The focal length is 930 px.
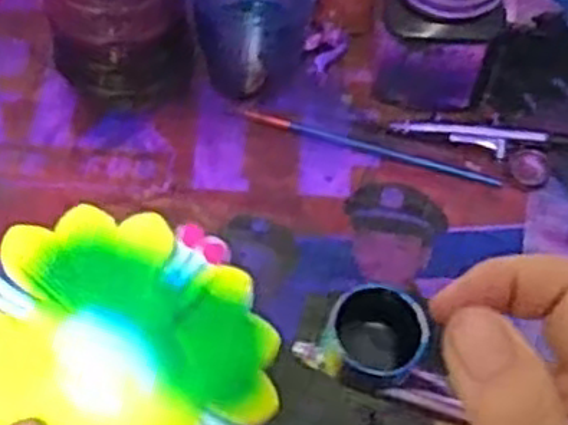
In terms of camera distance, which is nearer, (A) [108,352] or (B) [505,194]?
(A) [108,352]

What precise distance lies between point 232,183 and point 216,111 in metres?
0.05

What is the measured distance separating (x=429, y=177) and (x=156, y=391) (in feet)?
0.77

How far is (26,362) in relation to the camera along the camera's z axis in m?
0.35

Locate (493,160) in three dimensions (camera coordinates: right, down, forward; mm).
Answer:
(122, -30, 547)

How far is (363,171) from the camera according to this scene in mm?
538

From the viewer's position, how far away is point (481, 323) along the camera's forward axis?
0.22 metres

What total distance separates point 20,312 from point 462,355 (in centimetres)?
20.1

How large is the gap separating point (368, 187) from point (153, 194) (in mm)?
123

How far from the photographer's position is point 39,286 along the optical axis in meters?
0.36

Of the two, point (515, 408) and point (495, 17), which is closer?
point (515, 408)

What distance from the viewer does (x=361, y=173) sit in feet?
1.76

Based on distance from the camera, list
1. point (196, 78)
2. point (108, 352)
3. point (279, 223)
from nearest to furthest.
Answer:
point (108, 352) → point (279, 223) → point (196, 78)

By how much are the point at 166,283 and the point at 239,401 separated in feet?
0.19

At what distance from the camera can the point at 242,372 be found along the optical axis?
0.38m

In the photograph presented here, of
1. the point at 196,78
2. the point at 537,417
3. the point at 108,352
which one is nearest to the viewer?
the point at 537,417

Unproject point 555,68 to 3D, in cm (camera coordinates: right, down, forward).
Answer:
(16.7, -8.9, 58.1)

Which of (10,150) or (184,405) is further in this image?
(10,150)

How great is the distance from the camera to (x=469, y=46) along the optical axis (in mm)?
515

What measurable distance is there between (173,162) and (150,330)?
186mm

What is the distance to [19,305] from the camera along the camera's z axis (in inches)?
14.14

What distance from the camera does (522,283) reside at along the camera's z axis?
24.8 centimetres

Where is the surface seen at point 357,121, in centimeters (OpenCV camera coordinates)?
(4.4, -5.5, 56.1)
